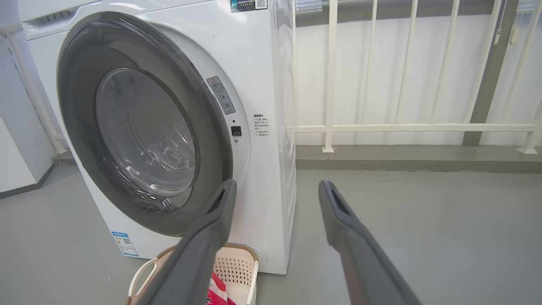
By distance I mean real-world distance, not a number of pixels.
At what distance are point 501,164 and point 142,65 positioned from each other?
5.689 feet

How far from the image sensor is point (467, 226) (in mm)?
801

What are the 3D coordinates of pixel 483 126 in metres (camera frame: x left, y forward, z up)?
(-1.261, 1.169, 0.255)

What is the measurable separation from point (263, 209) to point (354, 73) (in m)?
1.163

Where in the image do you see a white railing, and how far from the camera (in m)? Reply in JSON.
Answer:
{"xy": [402, 126], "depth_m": 1.302}

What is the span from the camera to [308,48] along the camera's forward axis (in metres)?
1.276

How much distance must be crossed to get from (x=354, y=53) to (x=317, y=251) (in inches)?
45.95

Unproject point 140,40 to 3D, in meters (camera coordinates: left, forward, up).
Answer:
(0.238, 0.376, 0.239)

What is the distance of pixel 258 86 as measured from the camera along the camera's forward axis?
42.3 cm

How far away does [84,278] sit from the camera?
28.62 inches

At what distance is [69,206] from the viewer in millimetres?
1202

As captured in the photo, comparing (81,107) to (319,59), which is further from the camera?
(319,59)

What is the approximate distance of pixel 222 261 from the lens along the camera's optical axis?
63.9cm

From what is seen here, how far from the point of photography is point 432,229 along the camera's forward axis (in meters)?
0.805

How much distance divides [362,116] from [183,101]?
124.9 cm

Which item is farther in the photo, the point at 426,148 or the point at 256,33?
the point at 426,148

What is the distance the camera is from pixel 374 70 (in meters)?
1.257

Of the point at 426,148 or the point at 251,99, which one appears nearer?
the point at 251,99
